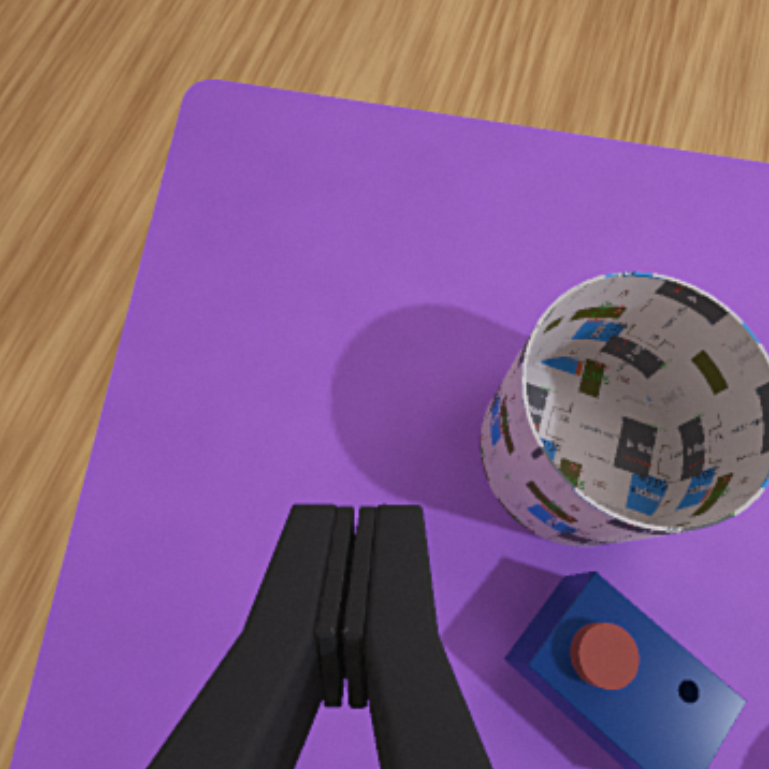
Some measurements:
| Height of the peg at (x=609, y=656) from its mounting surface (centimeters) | 1.0 centimetres |
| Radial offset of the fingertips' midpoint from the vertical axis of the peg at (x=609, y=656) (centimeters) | 10.2 centimetres |
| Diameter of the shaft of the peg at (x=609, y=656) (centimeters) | 2.3 centimetres |
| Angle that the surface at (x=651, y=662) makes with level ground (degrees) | 0° |
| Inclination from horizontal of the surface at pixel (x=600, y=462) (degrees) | 0° |
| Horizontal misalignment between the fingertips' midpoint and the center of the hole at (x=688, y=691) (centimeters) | 13.9 centimetres |
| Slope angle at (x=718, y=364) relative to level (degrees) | 88° |
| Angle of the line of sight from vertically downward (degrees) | 20° |
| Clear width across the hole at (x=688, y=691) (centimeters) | 0.9 centimetres |
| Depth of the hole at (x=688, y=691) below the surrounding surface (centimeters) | 1.3 centimetres |
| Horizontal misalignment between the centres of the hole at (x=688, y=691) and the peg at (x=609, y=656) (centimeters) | 3.7 centimetres |
